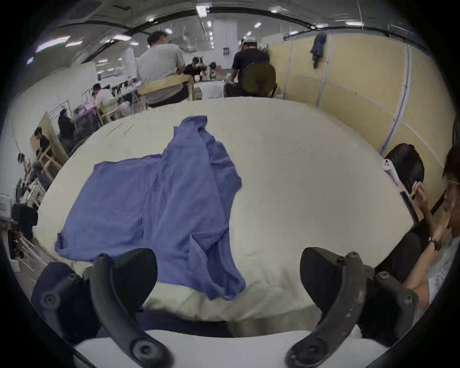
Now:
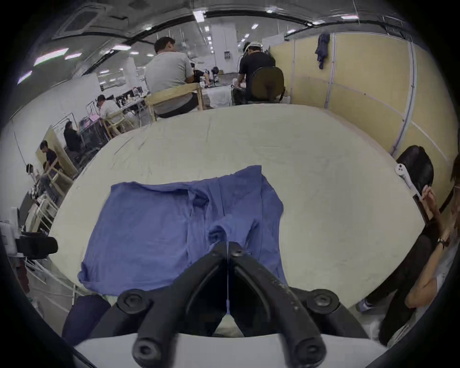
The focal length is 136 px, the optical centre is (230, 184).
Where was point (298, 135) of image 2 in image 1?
[276, 123]
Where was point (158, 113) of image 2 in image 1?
[149, 103]
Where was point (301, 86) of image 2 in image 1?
[295, 84]
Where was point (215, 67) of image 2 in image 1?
[213, 63]
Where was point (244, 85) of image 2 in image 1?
[236, 80]
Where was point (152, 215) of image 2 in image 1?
[122, 187]
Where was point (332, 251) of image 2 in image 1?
[292, 233]
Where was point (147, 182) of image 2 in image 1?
[125, 160]
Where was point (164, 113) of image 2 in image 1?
[154, 103]
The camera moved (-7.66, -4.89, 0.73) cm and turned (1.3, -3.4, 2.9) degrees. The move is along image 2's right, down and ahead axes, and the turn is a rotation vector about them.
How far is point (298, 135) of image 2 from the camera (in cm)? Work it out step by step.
In image 1: (276, 123)
Lens distortion: too large to triangulate
Estimated depth: about 51.2 cm
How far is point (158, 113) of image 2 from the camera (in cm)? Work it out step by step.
In image 1: (149, 103)
Lens distortion: too large to triangulate
Estimated depth: about 108.6 cm
